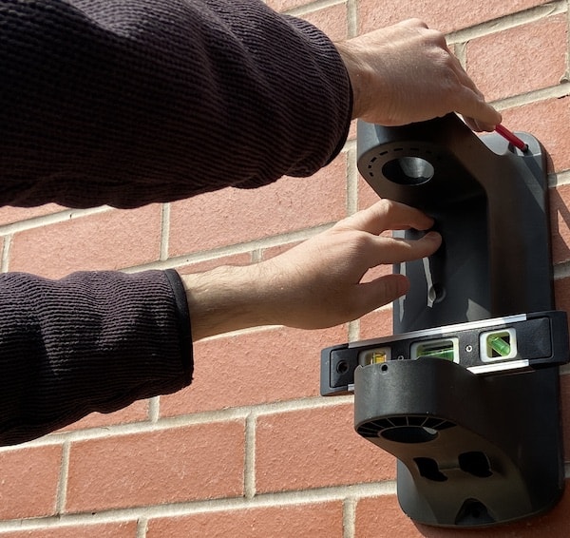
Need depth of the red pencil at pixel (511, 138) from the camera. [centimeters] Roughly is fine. Looks like 139 cm.
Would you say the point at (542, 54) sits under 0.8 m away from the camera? no
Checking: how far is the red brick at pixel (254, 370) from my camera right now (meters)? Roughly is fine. 1.52 m, roughly.
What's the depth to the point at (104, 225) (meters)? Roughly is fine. The depth is 1.68 m.
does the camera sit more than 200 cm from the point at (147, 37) no
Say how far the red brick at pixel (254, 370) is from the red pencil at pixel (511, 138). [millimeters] ~334 mm
